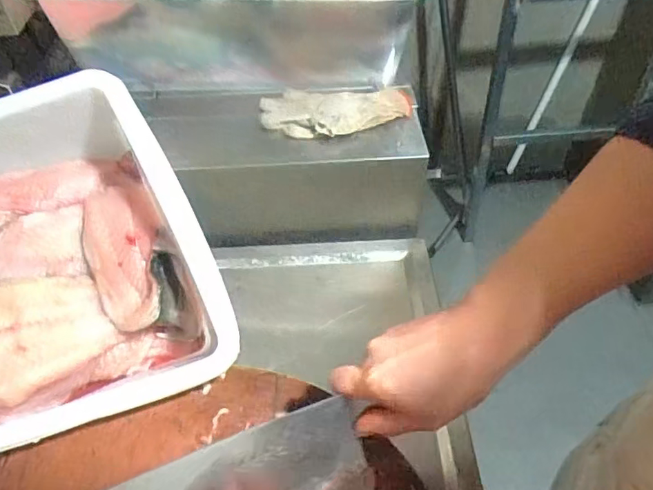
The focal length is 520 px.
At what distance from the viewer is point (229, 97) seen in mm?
747

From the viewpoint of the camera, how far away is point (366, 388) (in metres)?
0.371

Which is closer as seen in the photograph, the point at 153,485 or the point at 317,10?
the point at 153,485

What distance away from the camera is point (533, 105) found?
1.900 meters

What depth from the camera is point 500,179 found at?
2.043 metres

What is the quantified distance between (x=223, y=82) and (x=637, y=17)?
1378mm

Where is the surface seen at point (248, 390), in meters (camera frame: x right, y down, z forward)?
(-0.071, 0.132, 0.475)

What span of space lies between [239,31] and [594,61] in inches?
61.79

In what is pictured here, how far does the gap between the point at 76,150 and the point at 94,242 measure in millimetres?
107

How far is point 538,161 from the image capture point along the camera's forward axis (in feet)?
6.660

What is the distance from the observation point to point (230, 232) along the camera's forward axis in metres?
0.684

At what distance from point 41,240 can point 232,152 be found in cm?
23.3

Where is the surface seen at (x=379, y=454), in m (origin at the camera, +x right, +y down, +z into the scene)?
(0.043, 0.170, 0.426)

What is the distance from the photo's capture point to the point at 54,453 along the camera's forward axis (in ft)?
1.426

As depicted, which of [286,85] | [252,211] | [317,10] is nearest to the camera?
[317,10]

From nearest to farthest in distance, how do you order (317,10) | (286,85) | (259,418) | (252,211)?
(259,418) < (317,10) < (252,211) < (286,85)

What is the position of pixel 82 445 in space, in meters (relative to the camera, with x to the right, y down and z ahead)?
(-0.204, 0.167, 0.438)

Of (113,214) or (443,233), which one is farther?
(443,233)

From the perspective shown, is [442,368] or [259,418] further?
[259,418]

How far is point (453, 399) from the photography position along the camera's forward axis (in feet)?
1.185

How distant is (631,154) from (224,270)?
1.574 feet

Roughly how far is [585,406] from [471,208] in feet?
2.977

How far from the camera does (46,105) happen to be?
1.656ft
